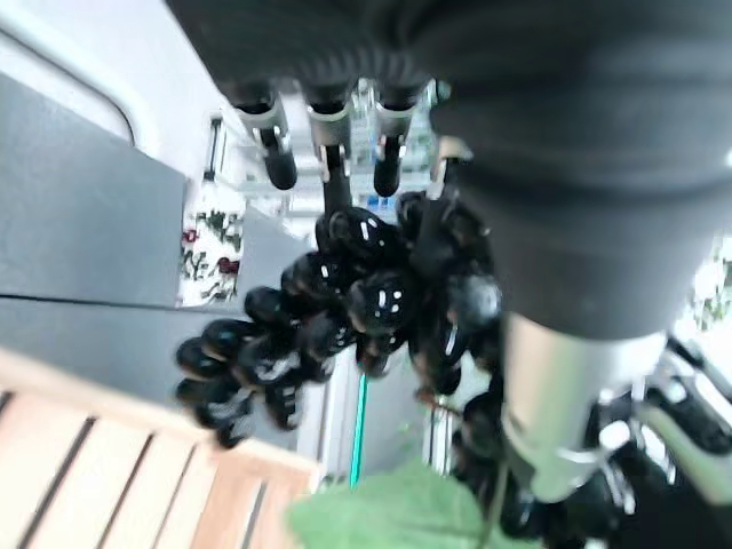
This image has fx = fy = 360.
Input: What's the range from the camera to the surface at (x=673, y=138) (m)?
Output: Its depth is about 0.046 m.
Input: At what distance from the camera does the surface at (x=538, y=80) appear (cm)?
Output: I'd say 4.8 cm.
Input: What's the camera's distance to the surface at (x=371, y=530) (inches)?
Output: About 6.8 in.
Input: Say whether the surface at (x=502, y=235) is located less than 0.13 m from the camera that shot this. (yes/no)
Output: yes
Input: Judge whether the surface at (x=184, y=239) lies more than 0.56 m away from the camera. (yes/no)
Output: no
